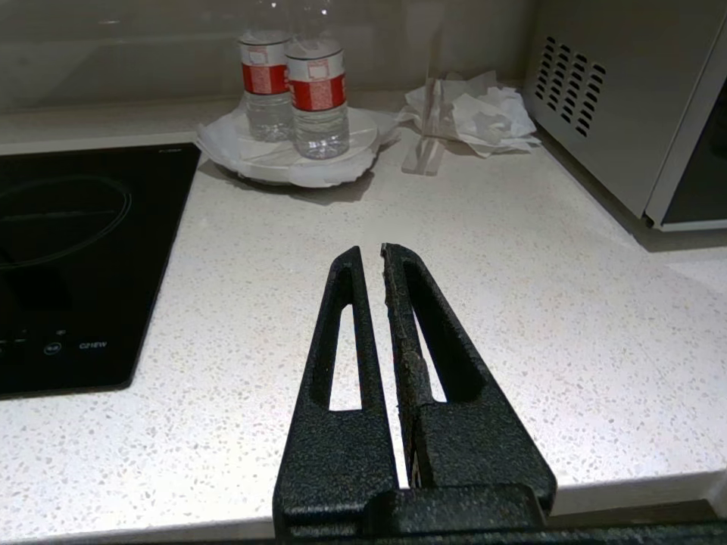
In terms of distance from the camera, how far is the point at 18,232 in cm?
48.7

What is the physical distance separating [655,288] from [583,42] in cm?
28.4

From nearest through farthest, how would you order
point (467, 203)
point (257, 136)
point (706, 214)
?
point (706, 214) < point (467, 203) < point (257, 136)

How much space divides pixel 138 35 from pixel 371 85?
1.047ft

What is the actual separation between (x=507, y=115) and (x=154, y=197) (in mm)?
453

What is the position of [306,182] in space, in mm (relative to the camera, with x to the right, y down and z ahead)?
(-62, -97, 525)

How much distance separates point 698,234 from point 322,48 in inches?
16.37

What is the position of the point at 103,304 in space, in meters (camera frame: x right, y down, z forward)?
(-0.220, 0.027, 0.404)

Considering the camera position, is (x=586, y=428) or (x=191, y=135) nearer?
(x=586, y=428)

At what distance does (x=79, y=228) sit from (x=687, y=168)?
571 mm

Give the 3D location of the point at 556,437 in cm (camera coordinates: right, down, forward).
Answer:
(12.2, 10.5, 31.6)

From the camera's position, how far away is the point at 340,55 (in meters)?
0.503

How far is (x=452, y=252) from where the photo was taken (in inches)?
18.60

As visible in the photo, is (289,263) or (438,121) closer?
(289,263)

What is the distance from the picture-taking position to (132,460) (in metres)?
0.300

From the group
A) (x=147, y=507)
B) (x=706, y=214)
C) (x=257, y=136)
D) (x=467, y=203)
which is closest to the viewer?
(x=147, y=507)

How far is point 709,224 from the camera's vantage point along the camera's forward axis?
455 millimetres

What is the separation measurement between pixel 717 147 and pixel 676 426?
0.236 m

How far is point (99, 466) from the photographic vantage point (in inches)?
11.64

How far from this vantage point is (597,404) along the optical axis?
0.337m

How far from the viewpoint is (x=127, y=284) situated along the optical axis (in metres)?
0.424

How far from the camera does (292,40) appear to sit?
1.622 ft

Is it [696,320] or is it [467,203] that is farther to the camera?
[467,203]
